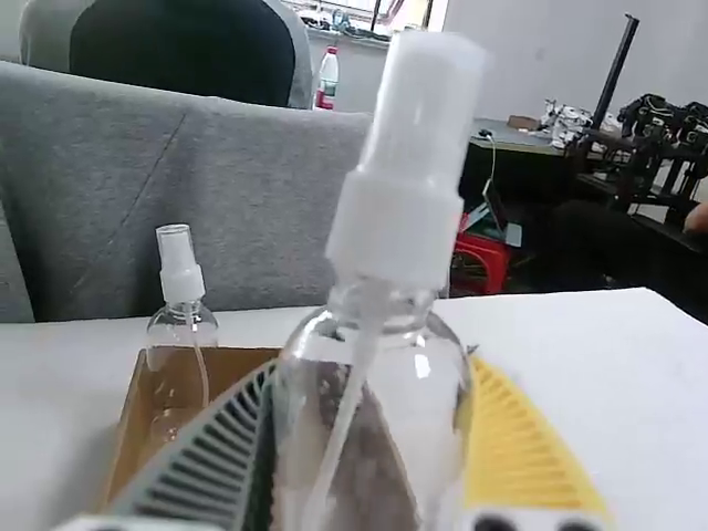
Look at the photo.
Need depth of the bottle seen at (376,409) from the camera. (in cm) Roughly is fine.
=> 9 cm
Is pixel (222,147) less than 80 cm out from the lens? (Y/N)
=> Y
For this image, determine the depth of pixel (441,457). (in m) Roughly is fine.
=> 0.10 m
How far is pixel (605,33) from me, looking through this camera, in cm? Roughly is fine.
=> 281 cm
